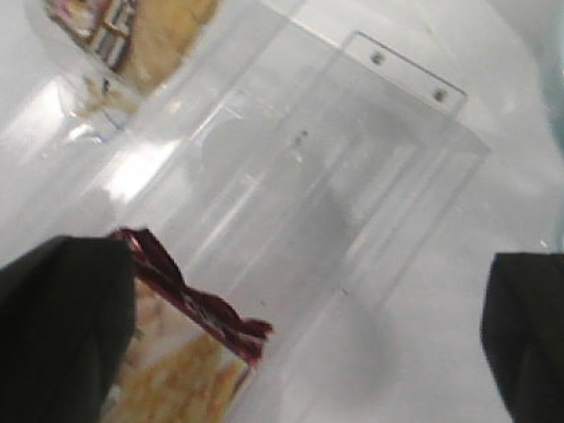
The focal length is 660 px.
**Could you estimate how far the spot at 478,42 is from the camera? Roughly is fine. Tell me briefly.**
Its depth is about 41cm.

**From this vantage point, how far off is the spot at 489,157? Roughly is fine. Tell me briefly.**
Around 38cm.

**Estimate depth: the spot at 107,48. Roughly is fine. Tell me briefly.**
Maybe 25cm.

